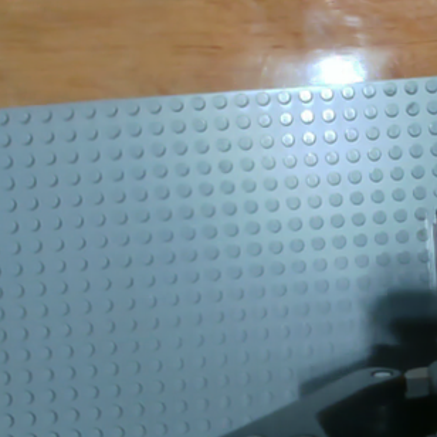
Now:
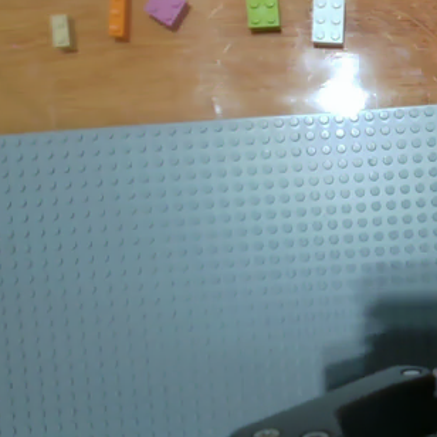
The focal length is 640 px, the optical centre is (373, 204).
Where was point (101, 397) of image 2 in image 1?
out of view
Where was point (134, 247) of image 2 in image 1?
out of view
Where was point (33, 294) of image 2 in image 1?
out of view
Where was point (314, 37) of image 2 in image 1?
out of view
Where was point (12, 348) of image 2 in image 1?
out of view
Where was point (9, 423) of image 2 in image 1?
out of view
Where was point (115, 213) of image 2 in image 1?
out of view
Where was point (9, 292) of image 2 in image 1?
out of view
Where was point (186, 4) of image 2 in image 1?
out of view
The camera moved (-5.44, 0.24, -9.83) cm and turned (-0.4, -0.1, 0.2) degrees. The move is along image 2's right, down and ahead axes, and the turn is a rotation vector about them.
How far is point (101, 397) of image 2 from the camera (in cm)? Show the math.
In image 1: out of view, so can't triangulate
Depth by eye ≈ 33.6 cm
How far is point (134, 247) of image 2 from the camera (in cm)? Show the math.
In image 1: out of view, so can't triangulate
Depth by eye ≈ 33.7 cm
